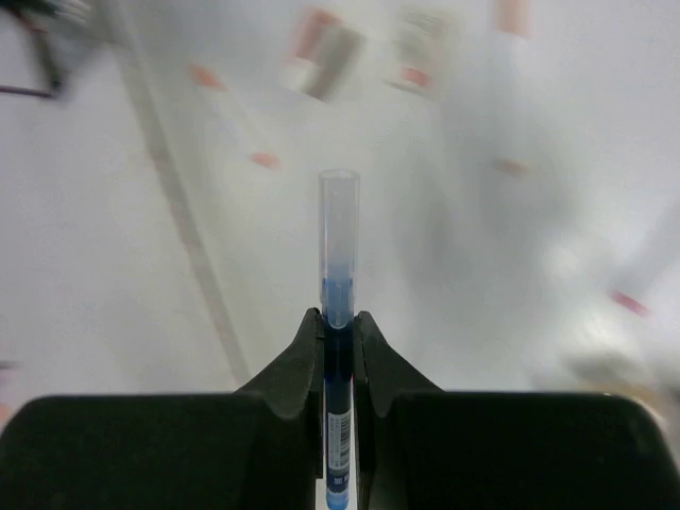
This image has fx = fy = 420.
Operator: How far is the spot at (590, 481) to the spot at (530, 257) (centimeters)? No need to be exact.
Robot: 28 centimeters
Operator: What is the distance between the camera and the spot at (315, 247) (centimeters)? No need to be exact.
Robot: 36 centimeters
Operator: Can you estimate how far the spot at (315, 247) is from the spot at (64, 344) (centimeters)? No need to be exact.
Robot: 36 centimeters
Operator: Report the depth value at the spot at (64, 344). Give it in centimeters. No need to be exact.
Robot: 49 centimeters
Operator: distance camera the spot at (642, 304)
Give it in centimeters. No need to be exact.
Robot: 27 centimeters
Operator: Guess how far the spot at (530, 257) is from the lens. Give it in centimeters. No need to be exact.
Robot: 29 centimeters
